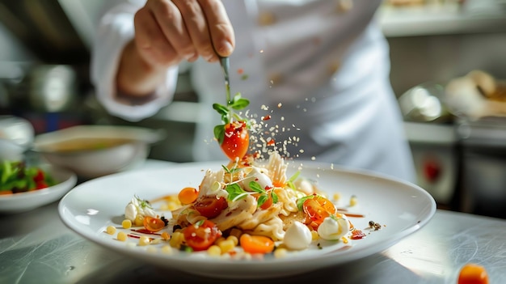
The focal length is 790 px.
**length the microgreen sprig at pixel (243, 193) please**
About 4.1 centimeters, I think.

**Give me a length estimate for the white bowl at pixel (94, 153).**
14.8 centimeters, roughly.

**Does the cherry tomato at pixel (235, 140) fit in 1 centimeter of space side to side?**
No.

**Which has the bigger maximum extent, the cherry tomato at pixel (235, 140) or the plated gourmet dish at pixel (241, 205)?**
I'd go with the plated gourmet dish.

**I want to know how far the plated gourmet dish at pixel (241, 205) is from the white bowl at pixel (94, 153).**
It comes to 29.7 centimeters.

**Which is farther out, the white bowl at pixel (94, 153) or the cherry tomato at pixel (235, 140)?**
That's the white bowl.

